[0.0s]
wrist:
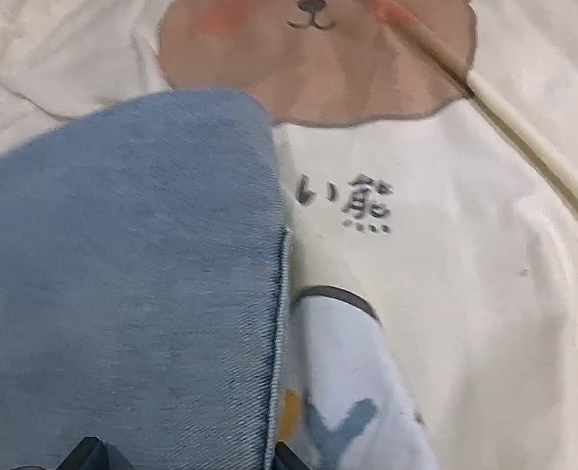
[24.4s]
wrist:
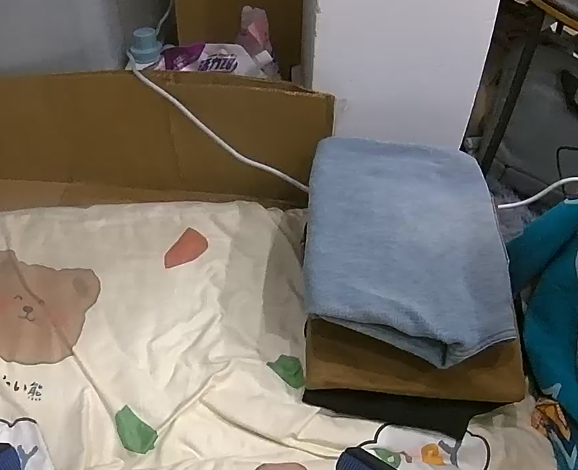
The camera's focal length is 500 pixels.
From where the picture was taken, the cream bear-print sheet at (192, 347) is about 63 cm away.
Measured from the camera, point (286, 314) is 67 cm away.
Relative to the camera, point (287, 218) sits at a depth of 78 cm.
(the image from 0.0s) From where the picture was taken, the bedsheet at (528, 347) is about 15 cm away.
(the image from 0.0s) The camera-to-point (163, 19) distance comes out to 32 cm.
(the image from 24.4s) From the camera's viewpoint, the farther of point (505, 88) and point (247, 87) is point (505, 88).
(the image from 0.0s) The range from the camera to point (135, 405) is 13 cm.
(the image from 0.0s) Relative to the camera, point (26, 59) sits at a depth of 37 cm.
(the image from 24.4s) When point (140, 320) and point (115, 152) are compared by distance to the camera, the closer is point (140, 320).
